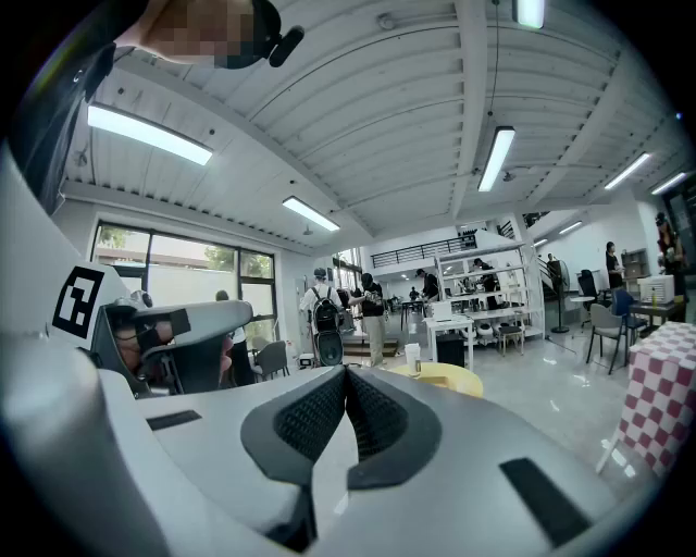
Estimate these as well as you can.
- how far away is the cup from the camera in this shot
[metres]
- about 0.87 m
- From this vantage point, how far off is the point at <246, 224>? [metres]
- about 2.81 m
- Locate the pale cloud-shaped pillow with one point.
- not in view
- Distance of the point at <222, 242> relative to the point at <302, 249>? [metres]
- about 1.98 m
